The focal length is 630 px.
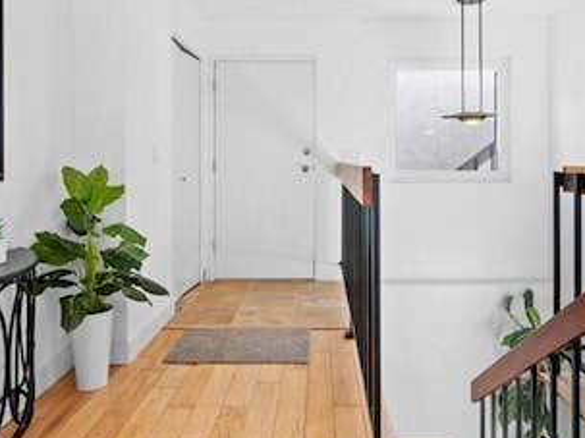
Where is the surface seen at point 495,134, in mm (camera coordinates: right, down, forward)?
(1813, -763, 5509)

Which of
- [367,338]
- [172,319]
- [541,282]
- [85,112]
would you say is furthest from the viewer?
[541,282]

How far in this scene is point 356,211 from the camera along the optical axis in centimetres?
316

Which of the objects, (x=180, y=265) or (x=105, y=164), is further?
(x=180, y=265)

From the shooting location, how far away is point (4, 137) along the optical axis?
102 inches

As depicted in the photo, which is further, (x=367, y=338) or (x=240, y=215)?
(x=240, y=215)

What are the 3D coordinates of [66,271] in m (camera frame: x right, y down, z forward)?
(-1.00, 0.22, 2.90)

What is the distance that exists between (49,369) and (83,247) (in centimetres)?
63

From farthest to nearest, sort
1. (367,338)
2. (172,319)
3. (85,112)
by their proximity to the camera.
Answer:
(172,319) → (85,112) → (367,338)

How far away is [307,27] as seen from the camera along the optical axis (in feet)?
17.6

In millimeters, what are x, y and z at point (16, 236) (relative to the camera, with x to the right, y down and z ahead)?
(-1158, 65, 2735)

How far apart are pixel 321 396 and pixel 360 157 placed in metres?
2.91

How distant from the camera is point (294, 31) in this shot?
5355 millimetres

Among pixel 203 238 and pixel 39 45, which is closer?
pixel 39 45

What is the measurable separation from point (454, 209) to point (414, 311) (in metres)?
0.95

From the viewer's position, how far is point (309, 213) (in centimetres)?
547

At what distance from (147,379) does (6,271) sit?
4.14 ft

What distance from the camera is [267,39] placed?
536 cm

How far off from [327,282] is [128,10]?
9.63 ft

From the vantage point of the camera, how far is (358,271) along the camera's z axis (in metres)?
3.07

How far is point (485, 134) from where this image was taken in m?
5.51

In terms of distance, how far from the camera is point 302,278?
18.1 ft

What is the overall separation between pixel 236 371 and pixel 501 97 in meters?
3.55
